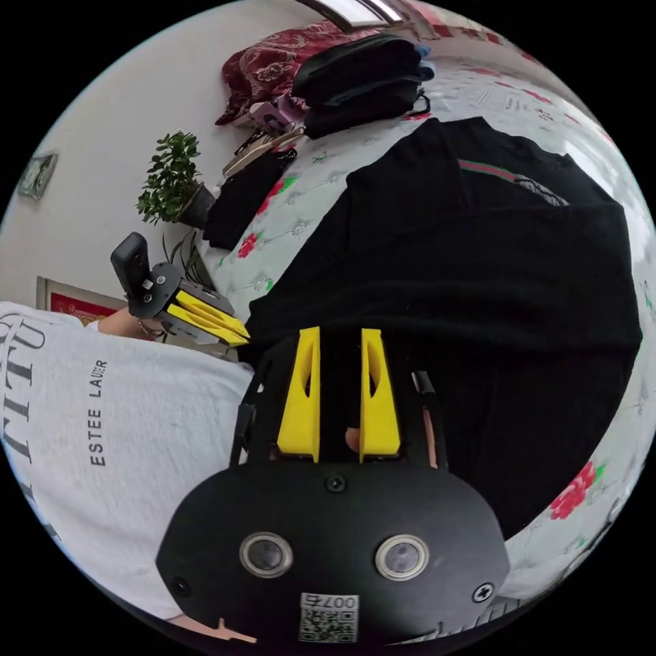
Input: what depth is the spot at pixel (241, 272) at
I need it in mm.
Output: Maybe 469 mm.
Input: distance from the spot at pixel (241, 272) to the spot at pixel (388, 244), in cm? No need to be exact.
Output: It's about 39 cm.
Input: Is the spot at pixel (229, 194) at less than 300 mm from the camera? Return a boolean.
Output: False
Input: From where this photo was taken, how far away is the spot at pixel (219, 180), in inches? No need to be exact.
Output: Estimated at 35 in.
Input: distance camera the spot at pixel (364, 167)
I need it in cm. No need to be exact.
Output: Approximately 27 cm.
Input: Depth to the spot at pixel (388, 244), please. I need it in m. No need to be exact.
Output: Roughly 0.24 m from the viewpoint.
